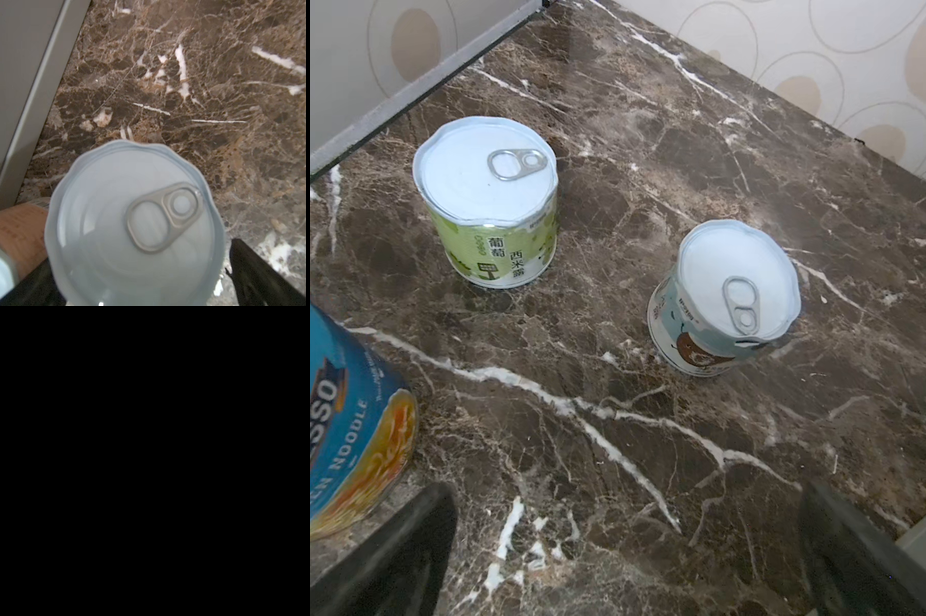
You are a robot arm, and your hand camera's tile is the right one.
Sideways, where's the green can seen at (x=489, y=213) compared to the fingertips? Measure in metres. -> 0.07 m left
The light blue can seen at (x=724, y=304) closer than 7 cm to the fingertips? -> no
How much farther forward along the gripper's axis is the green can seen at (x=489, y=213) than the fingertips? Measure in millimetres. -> 122 mm
